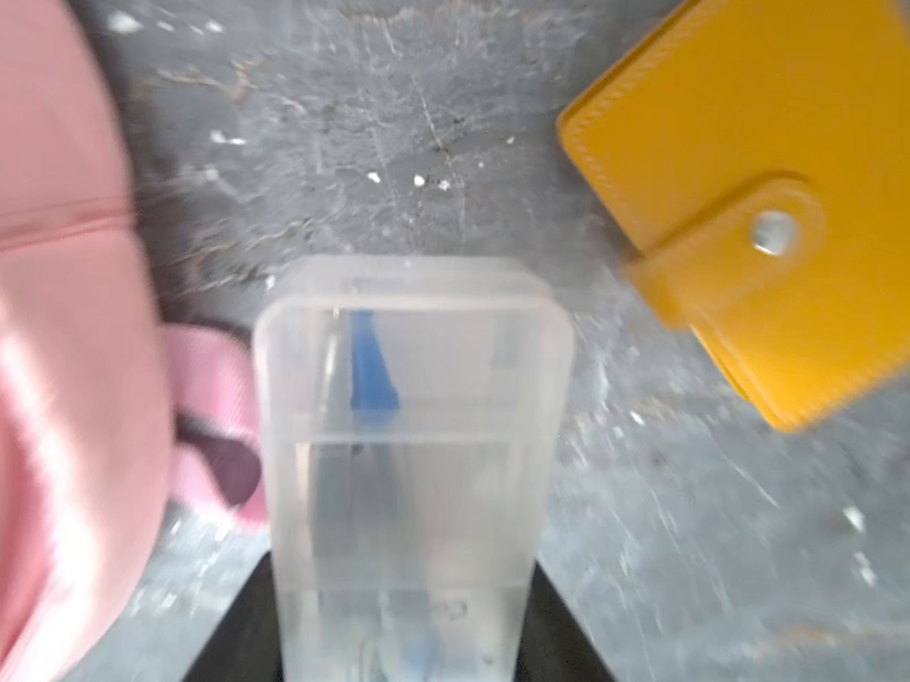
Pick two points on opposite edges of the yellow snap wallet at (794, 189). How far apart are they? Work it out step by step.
Actual span ≈ 11.0 cm
Edges: (687, 0), (899, 372)
Span in the image = √((899 − 687)² + (372 − 0)²) = 428 px
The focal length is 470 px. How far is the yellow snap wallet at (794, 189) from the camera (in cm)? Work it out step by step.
Depth = focal length × actual span / span in the image = 470 × 11.0 / 428 = 12.1 cm
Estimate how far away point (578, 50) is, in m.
0.13
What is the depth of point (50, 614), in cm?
10.8
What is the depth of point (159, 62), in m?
0.14
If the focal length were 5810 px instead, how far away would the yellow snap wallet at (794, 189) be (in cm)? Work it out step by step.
Depth = focal length × actual span / span in the image = 5810 × 11.0 / 428 = 149.3 cm
